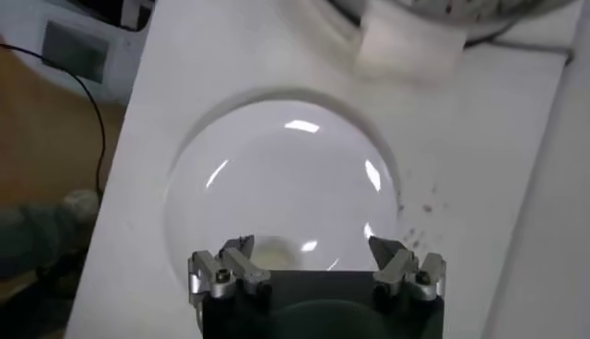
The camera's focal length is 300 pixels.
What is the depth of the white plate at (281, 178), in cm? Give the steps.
Real size: about 29.6 cm
Edges: (167, 195), (392, 180)
Apparent size = sqrt((392 - 167)^2 + (195 - 180)^2) = 225 px
Depth = focal length * real size / apparent size = 300 * 29.6 / 225 = 39.5 cm
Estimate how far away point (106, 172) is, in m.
1.066
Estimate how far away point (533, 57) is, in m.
0.448
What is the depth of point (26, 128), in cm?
104.1
